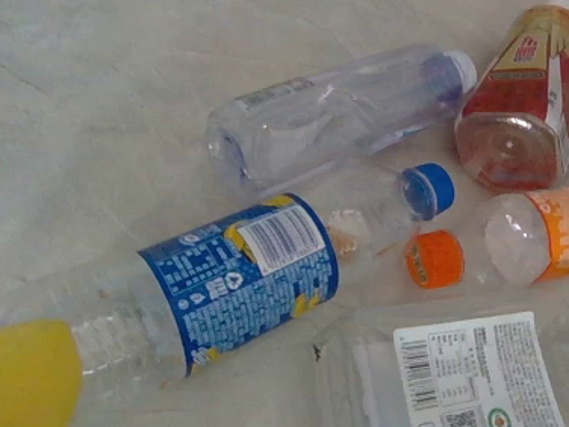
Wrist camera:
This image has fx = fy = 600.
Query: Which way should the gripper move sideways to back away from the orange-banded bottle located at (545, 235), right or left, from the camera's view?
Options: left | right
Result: left
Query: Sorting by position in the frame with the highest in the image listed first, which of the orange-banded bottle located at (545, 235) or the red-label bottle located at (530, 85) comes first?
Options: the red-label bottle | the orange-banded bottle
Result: the red-label bottle
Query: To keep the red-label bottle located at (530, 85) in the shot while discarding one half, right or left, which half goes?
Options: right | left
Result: left
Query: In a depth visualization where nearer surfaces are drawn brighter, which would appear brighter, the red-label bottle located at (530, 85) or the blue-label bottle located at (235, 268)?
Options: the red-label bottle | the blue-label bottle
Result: the blue-label bottle
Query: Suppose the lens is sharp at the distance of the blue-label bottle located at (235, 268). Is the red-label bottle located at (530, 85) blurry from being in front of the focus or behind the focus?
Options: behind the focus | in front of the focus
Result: behind the focus
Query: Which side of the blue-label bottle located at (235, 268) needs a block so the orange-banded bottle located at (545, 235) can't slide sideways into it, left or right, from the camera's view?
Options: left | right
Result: right
